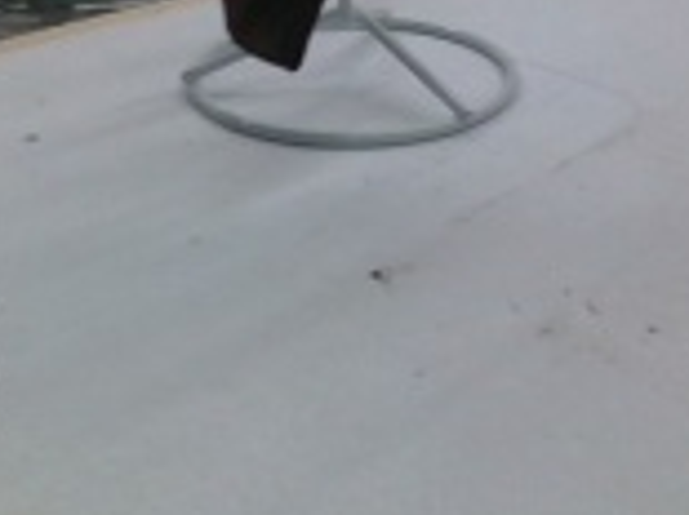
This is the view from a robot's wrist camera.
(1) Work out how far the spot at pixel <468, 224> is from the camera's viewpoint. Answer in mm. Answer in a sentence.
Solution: In camera coordinates, the spot at pixel <468, 224> has a depth of 299 mm.
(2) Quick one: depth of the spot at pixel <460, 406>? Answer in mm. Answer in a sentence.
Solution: Measured from the camera, the spot at pixel <460, 406> is 228 mm away.
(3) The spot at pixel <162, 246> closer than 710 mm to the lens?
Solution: Yes.
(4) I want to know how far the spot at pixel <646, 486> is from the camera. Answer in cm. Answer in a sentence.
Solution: The spot at pixel <646, 486> lies at roughly 20.7 cm from the camera.
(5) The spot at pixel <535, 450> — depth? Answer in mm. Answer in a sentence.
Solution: The depth of the spot at pixel <535, 450> is 216 mm.
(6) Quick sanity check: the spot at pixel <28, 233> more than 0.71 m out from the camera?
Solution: No.
